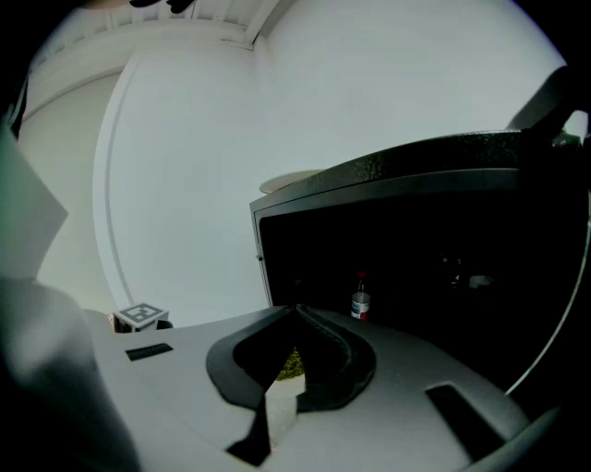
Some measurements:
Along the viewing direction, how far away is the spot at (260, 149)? about 75.8 cm
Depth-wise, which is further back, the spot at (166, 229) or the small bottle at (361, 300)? the spot at (166, 229)
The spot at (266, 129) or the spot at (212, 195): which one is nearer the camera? the spot at (212, 195)
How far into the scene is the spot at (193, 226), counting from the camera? about 57.0 cm
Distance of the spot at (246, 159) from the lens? about 71.0 cm
